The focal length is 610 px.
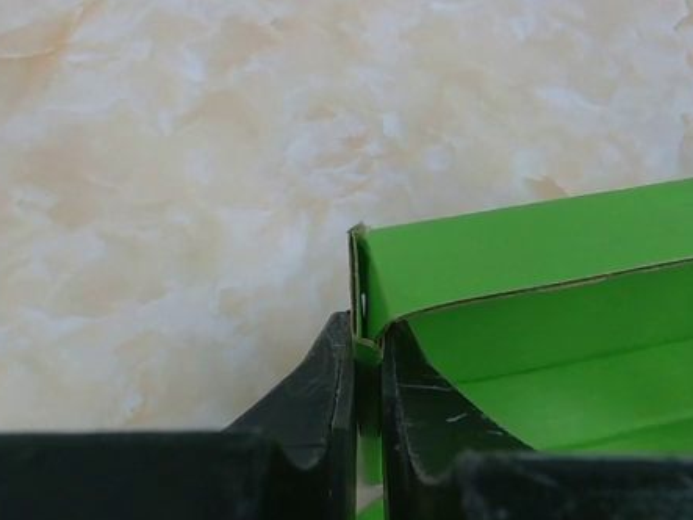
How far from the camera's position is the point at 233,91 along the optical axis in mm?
237

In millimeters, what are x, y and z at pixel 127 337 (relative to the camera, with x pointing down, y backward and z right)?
(23, -186, -66)

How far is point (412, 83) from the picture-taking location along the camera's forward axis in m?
0.245

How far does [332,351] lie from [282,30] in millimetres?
181

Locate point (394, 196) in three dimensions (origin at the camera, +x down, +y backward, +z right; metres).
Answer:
(-0.023, -0.217, 0.017)

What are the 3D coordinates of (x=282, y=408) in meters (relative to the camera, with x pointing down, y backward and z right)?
(0.021, -0.089, -0.009)

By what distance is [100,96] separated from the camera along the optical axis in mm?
232

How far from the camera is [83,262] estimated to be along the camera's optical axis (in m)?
0.197

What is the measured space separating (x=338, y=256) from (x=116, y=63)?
12.2cm

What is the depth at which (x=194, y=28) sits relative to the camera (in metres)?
0.252

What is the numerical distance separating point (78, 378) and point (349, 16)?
0.180 meters

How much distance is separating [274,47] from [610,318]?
0.553ft

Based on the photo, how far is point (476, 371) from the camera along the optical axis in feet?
0.569

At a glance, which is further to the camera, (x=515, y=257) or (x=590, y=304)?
(x=590, y=304)

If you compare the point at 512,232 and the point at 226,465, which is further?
the point at 512,232

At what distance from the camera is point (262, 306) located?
0.193 metres

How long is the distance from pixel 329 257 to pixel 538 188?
8.3cm

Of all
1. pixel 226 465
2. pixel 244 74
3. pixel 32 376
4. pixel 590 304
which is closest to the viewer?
pixel 226 465

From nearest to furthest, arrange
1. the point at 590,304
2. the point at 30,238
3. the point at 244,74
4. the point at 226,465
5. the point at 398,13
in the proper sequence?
1. the point at 226,465
2. the point at 590,304
3. the point at 30,238
4. the point at 244,74
5. the point at 398,13

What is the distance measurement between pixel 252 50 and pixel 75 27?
0.238 ft

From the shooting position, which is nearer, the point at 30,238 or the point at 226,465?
the point at 226,465

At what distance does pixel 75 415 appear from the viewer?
6.84 inches

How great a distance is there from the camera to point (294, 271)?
200 millimetres
